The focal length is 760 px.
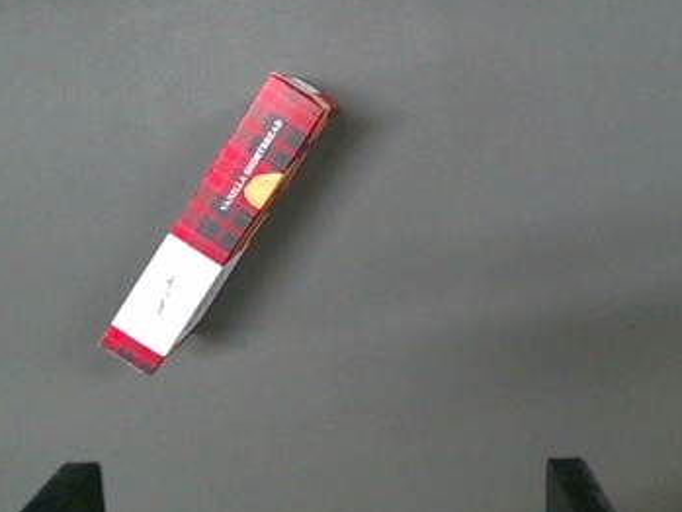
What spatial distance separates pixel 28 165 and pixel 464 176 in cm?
31.6

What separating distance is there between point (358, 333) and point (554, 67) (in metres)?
0.238

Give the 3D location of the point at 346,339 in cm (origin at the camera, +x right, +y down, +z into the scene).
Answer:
(0.5, 6.1, 57.0)

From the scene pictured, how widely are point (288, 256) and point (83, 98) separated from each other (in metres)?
0.185

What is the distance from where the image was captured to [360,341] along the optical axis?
22.43 inches

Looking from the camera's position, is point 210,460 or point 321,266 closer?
point 321,266

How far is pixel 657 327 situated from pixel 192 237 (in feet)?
1.122

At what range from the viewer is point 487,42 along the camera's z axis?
0.518m

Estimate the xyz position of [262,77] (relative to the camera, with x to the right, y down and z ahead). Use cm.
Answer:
(-5.5, -12.7, 53.3)

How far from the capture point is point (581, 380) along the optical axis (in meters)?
0.566

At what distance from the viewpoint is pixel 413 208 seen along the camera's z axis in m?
0.546

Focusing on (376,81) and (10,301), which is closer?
(376,81)

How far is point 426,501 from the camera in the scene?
23.48 inches

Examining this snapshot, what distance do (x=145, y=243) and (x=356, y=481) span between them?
0.243 metres

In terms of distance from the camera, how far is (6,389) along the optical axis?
595mm

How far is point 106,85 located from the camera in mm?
542

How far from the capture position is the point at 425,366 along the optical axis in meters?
0.572

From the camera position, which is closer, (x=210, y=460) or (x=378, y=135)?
(x=378, y=135)

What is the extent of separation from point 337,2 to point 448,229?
0.179 metres

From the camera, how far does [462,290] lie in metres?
0.557

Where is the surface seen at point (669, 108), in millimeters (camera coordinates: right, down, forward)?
(232, -104, 519)
